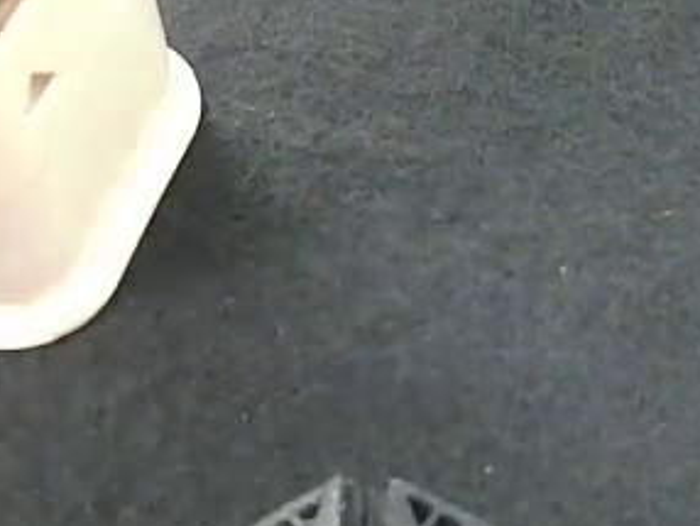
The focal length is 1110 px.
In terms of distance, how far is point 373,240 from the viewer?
0.197 meters

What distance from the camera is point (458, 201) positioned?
7.91 inches

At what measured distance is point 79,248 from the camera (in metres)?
0.186

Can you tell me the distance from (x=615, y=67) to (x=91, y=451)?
0.121 metres

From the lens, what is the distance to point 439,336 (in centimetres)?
18.7

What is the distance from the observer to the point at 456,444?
17.7cm

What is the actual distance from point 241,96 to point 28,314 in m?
0.058

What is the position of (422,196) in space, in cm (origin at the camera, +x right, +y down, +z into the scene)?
(1.3, -1.2, 20.2)

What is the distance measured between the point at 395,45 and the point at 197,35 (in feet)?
0.126

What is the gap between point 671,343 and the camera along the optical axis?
0.609 ft

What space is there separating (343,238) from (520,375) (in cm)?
4.0

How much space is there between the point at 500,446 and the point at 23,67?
0.297ft

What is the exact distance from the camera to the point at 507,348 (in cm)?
18.6

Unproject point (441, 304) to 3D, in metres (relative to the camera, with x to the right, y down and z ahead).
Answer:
(0.016, 0.007, 0.190)

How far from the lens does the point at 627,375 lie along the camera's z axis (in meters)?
0.183

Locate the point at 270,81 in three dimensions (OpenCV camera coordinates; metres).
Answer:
(-0.015, -0.034, 0.215)

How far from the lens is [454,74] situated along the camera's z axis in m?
0.216

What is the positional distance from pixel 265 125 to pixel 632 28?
7.6 centimetres
